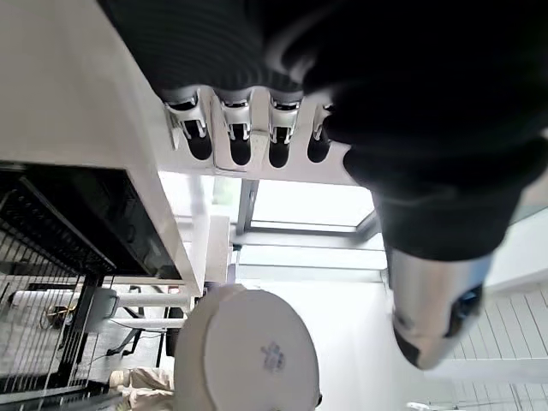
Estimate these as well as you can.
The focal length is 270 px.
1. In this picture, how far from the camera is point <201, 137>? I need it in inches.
6.0 in
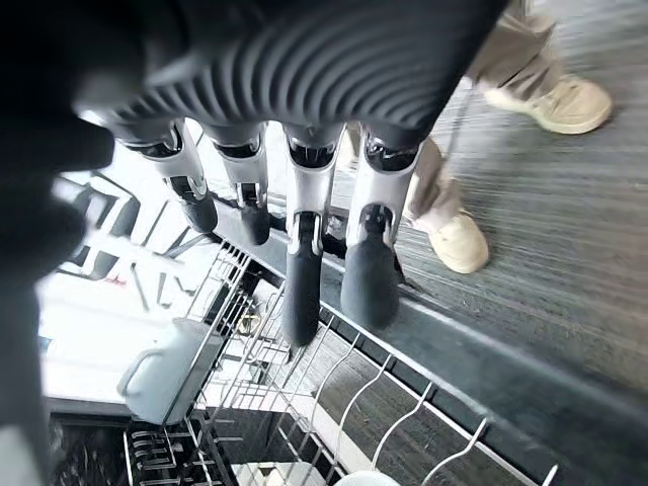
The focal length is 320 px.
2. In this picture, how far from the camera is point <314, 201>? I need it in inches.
4.6 in
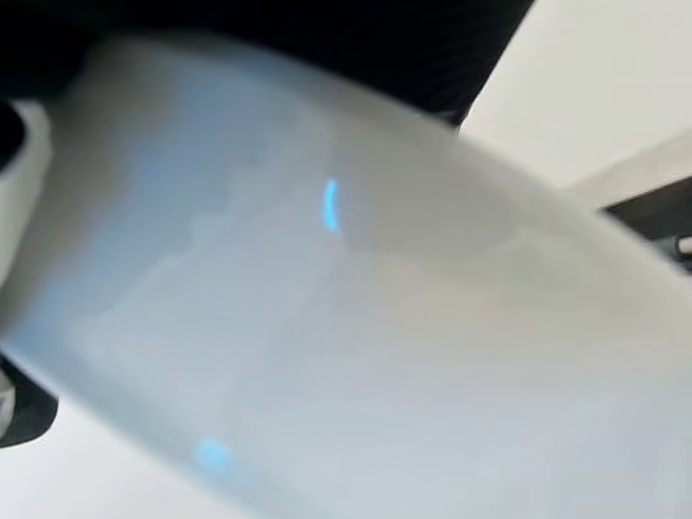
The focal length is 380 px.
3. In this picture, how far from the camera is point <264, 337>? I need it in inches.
3.2 in
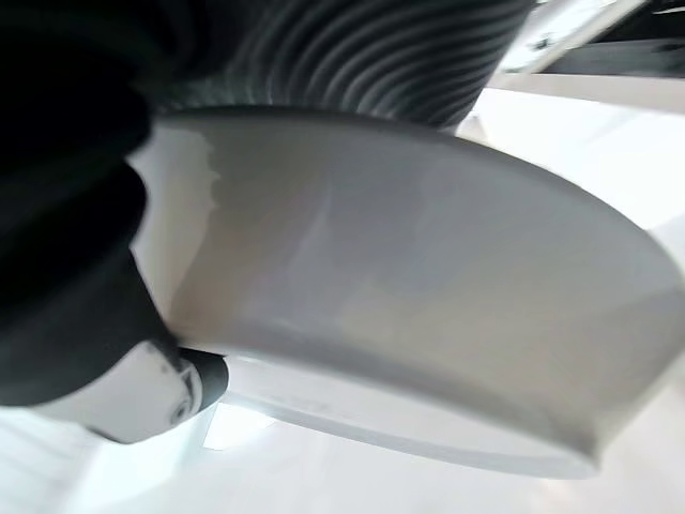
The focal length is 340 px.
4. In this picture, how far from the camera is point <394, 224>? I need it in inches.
2.6 in
